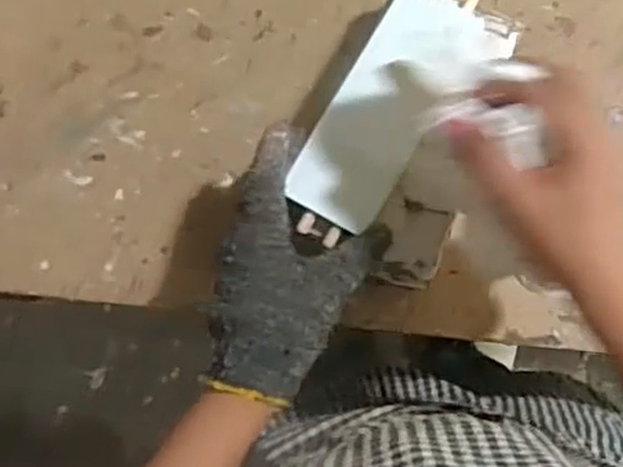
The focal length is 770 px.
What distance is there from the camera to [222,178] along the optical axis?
0.604m

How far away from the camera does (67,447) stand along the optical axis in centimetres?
146.5

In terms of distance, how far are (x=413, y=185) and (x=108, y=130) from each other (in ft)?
0.779

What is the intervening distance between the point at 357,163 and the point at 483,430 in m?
0.203

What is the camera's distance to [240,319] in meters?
0.493

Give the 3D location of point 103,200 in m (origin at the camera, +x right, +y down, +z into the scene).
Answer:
(-0.145, -0.025, 0.610)

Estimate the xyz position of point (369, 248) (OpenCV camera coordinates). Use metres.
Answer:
(0.042, 0.009, 0.518)

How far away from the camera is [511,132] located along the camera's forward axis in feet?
1.350

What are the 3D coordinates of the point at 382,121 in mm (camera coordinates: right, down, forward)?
(50, -75, 512)

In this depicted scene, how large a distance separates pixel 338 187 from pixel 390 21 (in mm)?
123

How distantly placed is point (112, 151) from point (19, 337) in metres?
0.902

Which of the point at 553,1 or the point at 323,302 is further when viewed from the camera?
the point at 553,1

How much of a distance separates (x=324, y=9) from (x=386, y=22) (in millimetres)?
99

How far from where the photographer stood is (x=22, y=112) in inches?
24.63

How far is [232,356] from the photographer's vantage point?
1.609ft

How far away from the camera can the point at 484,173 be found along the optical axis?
1.355 ft

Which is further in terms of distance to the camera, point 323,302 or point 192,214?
point 192,214

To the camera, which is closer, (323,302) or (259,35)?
(323,302)

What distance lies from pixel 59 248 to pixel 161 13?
0.192m

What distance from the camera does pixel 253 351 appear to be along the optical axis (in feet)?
1.599

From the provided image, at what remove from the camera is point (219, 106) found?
0.613m
